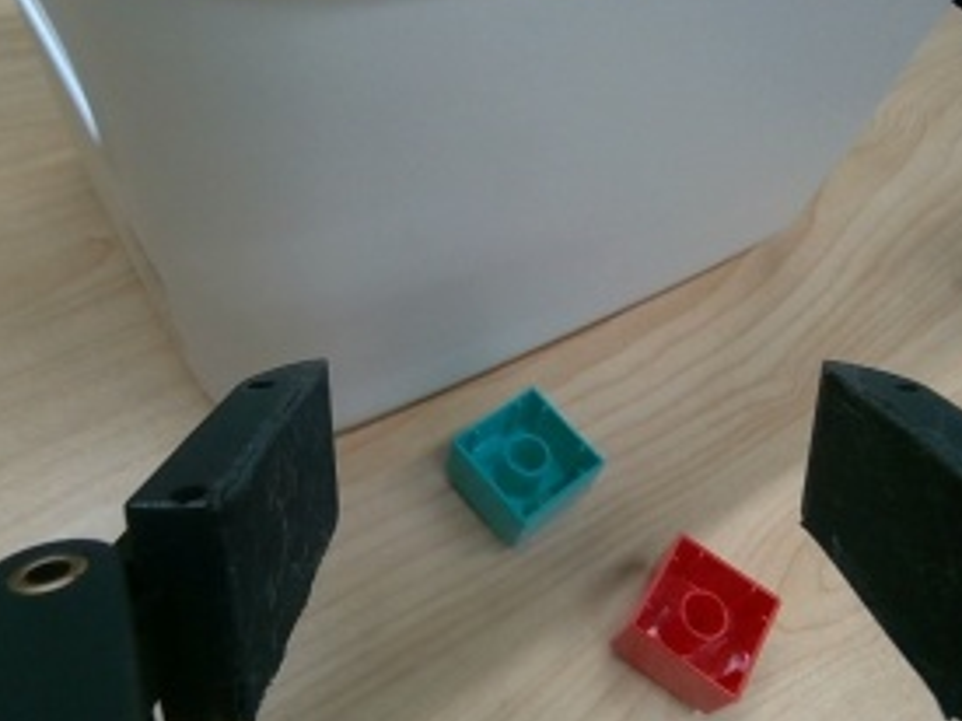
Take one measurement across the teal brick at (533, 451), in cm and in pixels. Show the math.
Actual span ≈ 3.8 cm
Edge pixels: (469, 507), (570, 420)
Apparent span = √((570 − 469)² + (507 − 420)²) = 133 px
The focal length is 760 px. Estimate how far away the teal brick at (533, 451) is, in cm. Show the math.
Distance = focal length × actual span ÷ apparent span = 760 × 3.8 ÷ 133 = 21.7 cm
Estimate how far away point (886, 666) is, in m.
0.219
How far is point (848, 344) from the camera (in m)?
0.290
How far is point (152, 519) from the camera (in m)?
0.068
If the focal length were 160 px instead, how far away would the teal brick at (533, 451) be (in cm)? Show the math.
Distance = focal length × actual span ÷ apparent span = 160 × 3.8 ÷ 133 = 4.6 cm
